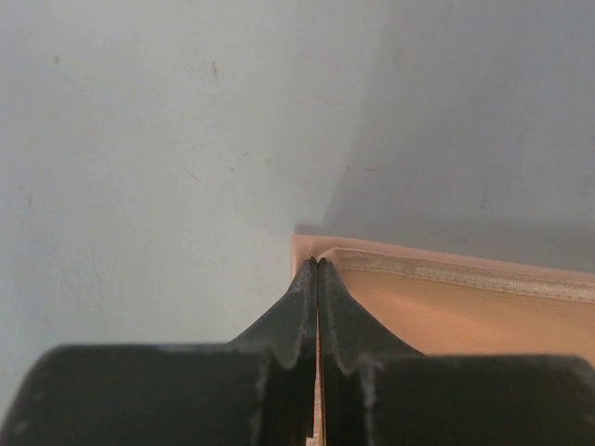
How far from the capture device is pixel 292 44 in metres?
0.139

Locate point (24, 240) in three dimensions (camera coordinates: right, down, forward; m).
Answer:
(-0.134, 0.008, 0.204)

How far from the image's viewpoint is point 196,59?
0.502 ft

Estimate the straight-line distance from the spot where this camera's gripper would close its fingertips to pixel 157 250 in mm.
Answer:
74

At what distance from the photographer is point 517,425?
0.028 meters

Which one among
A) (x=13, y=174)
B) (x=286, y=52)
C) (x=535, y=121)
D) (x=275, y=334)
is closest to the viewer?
(x=275, y=334)

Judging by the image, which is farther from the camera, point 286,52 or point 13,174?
point 13,174

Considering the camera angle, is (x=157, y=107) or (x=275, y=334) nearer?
(x=275, y=334)

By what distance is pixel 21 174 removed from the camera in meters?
0.195

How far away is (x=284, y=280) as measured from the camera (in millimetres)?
160

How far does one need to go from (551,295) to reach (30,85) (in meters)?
0.224

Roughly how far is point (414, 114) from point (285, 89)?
0.046m

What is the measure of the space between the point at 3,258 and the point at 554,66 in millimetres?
255

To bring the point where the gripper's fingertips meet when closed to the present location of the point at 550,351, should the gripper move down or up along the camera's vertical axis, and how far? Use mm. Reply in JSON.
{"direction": "down", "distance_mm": 26}

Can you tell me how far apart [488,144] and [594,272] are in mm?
53

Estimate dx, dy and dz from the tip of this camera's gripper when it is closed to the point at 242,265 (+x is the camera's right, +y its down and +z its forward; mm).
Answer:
(-30, 0, 16)

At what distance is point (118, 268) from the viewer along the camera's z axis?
0.616 ft

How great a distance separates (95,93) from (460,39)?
14.4cm

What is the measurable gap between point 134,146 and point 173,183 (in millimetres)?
23

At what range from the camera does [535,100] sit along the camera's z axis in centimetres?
11.8

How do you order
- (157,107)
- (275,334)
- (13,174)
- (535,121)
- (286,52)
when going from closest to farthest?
1. (275,334)
2. (535,121)
3. (286,52)
4. (157,107)
5. (13,174)

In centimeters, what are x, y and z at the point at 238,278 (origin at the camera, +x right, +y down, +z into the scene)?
(-2.4, 2.3, 16.7)

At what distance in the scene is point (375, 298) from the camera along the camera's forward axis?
0.143m

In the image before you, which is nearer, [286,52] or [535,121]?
[535,121]

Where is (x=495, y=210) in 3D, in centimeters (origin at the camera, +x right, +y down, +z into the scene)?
(6.5, -0.4, 12.8)

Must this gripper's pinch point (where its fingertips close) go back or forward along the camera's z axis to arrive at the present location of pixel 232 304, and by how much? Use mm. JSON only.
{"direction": "forward", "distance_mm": 21}

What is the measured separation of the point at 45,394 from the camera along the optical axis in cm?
3.2
